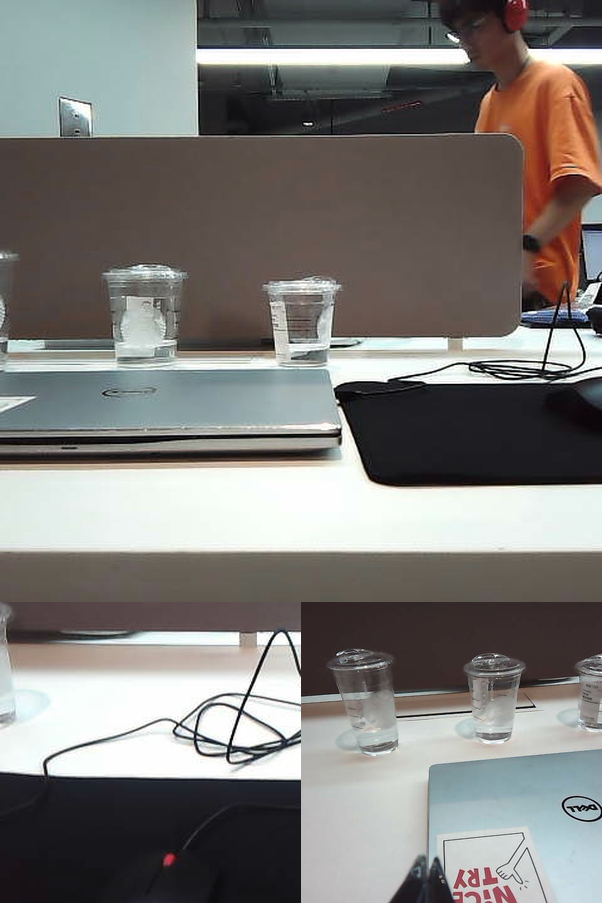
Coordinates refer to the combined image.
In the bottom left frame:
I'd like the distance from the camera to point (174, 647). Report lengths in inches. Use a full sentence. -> From the lens, point (174, 647) is about 28.6 in away.
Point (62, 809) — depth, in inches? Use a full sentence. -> In this image, the depth of point (62, 809) is roughly 16.1 in.
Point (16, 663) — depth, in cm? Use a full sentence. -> Relative to the camera, point (16, 663) sits at a depth of 72.1 cm.
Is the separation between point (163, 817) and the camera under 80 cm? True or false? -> true
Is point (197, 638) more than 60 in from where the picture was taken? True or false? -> false
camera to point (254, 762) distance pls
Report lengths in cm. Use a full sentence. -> Seen from the camera, point (254, 762) lies at a depth of 45.0 cm.
